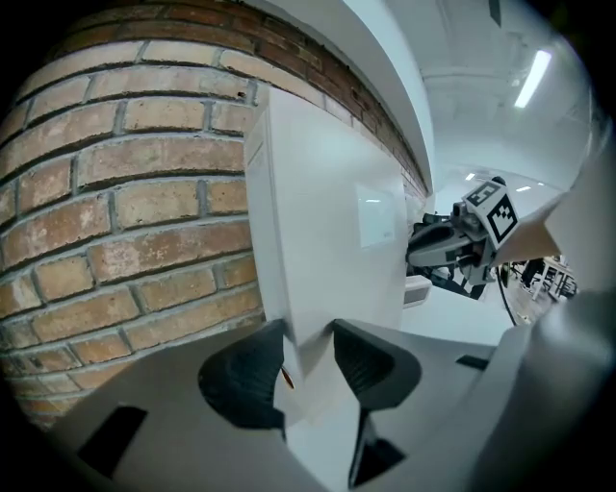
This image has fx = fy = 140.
| distance from camera to the spot at 193,315 | 0.181 meters |
| depth at the spot at 383,261 | 0.138 meters |
| sensor-to-spot at 213,223 distance | 0.182 meters |
